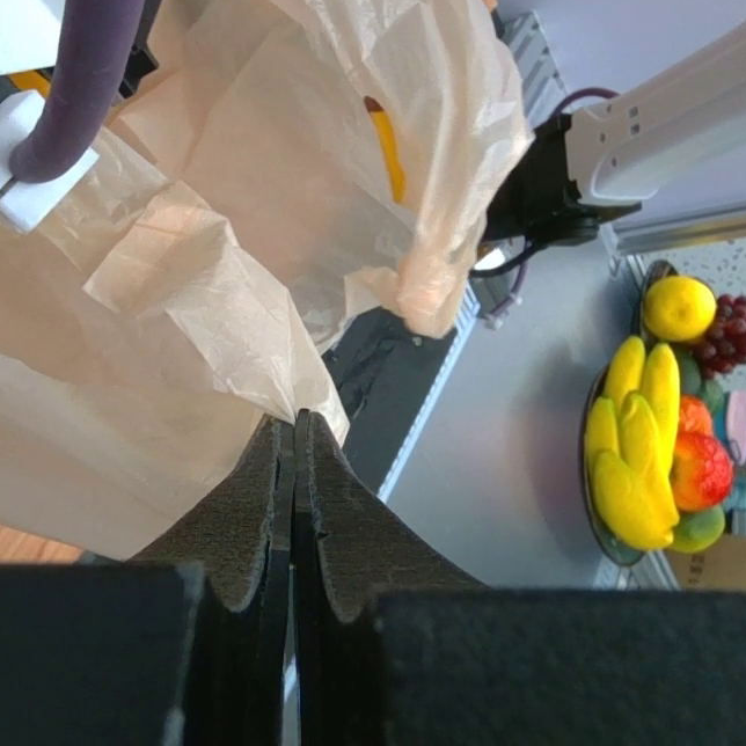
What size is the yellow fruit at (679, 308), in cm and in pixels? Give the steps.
Real size ≈ 7.8 cm
Edge pixels: (679, 276), (679, 342)
Size in the image = 342 − 276 = 66 px
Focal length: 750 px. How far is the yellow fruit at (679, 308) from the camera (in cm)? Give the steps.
Depth = focal length × real size / size in the image = 750 × 7.8 / 66 = 88.6 cm
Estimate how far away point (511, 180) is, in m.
0.57
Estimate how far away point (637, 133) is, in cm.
44.8
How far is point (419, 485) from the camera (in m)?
0.56
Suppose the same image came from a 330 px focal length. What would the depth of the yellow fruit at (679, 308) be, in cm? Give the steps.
Depth = focal length × real size / size in the image = 330 × 7.8 / 66 = 39.0 cm
